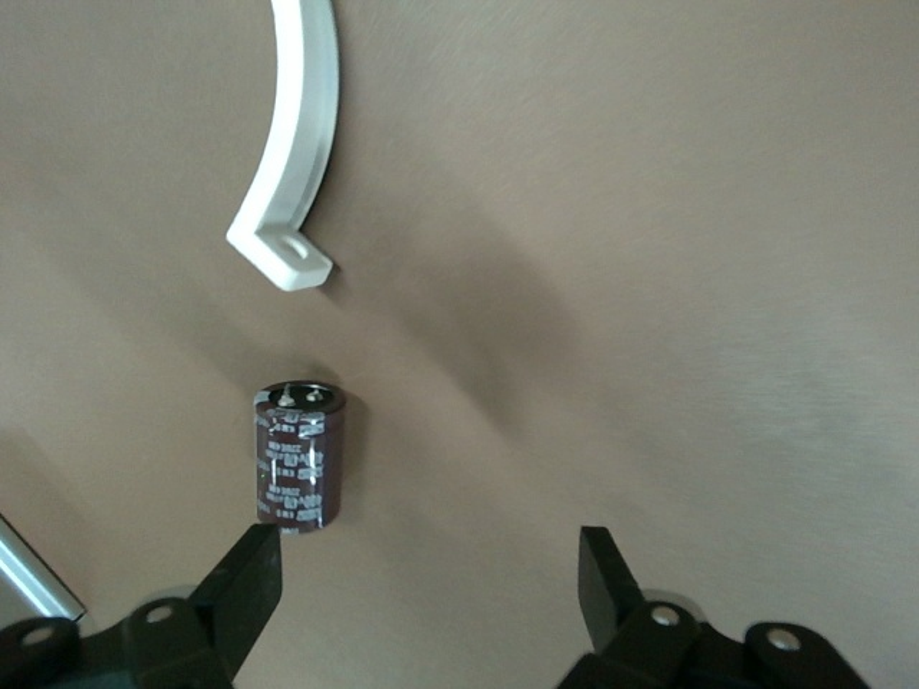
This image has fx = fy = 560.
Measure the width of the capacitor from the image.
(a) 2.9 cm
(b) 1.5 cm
a
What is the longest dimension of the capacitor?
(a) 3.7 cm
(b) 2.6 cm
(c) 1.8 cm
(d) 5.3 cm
d
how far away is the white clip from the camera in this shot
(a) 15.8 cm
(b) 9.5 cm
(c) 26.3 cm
a
